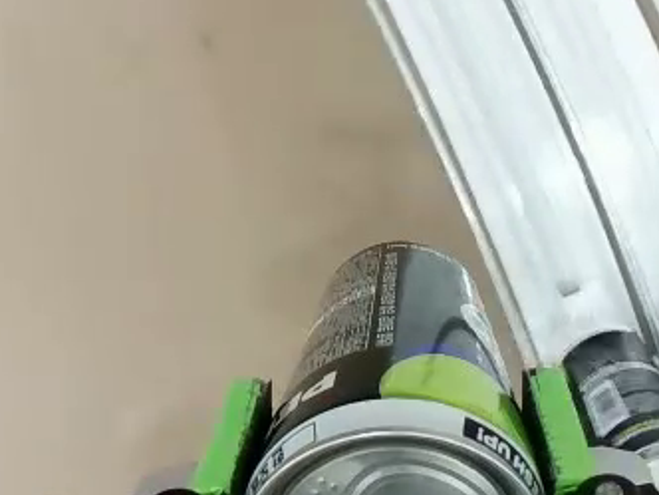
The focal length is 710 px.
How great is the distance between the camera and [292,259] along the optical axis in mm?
466

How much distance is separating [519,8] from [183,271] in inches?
11.00

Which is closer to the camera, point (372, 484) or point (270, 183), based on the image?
point (372, 484)

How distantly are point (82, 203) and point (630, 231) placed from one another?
0.372 m

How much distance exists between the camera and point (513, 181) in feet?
1.382

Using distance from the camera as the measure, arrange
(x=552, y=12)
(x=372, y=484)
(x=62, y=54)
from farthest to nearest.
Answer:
1. (x=62, y=54)
2. (x=552, y=12)
3. (x=372, y=484)

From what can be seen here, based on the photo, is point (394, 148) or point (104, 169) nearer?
point (394, 148)

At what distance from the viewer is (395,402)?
111mm

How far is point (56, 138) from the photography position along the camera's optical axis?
49.4 cm

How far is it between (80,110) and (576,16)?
0.342m

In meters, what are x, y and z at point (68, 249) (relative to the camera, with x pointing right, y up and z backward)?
(-0.192, -0.002, -0.504)

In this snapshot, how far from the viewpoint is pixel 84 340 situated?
51.2 cm

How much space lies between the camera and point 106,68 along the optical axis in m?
0.478

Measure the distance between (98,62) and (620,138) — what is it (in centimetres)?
35.3

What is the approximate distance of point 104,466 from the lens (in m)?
0.525

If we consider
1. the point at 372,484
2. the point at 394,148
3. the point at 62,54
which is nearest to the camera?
the point at 372,484

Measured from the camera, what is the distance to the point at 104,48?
47.6 cm

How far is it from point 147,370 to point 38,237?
0.130 metres

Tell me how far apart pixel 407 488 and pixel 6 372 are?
1.679ft

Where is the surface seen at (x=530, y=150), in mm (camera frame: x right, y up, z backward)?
(121, 58, -416)

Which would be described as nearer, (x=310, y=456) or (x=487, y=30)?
(x=310, y=456)

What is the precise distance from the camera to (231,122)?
18.22 inches

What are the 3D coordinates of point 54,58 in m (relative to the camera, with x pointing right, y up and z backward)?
(-0.201, 0.138, -0.486)
